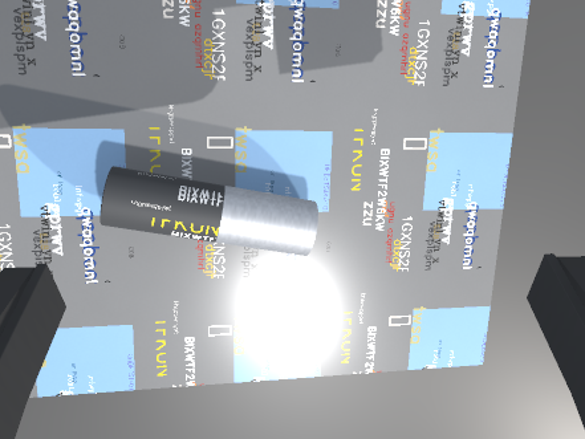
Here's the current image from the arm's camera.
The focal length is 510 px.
**From where this photo was taken, how far away is the battery at x=207, y=211, in metres?**
0.153 meters or so.

**how far away is the battery at x=207, y=211 from the book at x=200, y=98
Use metres.**
roughly 0.037 meters

**Is it more than 0.3 meters from the camera to the book at x=200, y=98? Write 1 for yes and 0 for no.**
0

**What's the 3D distance the point at x=145, y=325 to the point at x=373, y=100, in metres?**
It comes to 0.110 meters.

**Looking at this photo, what's the depth of the point at x=145, y=325, in metres?**
Approximately 0.180 meters.

**How far is the point at x=373, y=100 from me, looking through this camera, in metres?**
That's 0.170 meters.

